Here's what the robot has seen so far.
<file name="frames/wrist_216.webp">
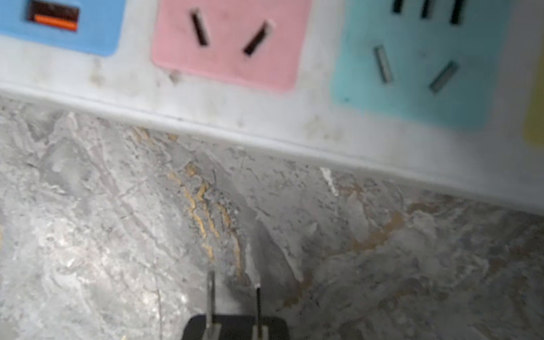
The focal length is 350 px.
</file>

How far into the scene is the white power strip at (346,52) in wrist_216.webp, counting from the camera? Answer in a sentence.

Looking through the camera, the white power strip at (346,52) in wrist_216.webp is about 82 mm away.

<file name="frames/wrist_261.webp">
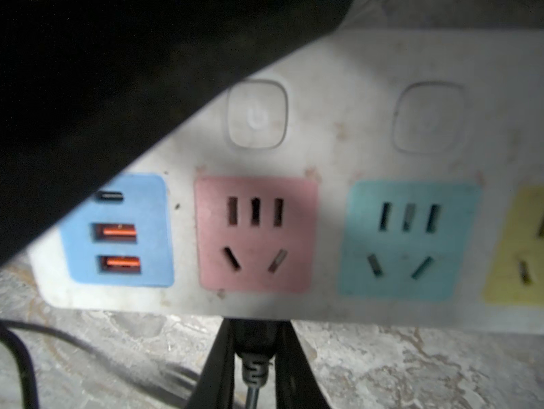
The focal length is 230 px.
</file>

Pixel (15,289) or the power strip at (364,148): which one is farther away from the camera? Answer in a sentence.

For pixel (15,289) versus the power strip at (364,148), the deeper object is pixel (15,289).

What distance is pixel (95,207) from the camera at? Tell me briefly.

From the lens, pixel (95,207) is about 61 mm away.

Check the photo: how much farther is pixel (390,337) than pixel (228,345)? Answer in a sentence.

Pixel (390,337) sits deeper in the scene than pixel (228,345), by 43 mm.

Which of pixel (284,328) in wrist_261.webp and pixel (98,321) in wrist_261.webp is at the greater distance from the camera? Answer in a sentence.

Between pixel (284,328) in wrist_261.webp and pixel (98,321) in wrist_261.webp, the more distant from the lens is pixel (98,321) in wrist_261.webp.

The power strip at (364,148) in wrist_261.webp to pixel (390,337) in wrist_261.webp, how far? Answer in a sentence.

The power strip at (364,148) in wrist_261.webp and pixel (390,337) in wrist_261.webp sit about 97 mm from each other.

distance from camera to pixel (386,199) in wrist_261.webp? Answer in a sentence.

The distance from the camera to pixel (386,199) in wrist_261.webp is 65 mm.

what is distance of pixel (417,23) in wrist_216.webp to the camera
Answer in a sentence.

The distance from the camera to pixel (417,23) in wrist_216.webp is 83 mm.

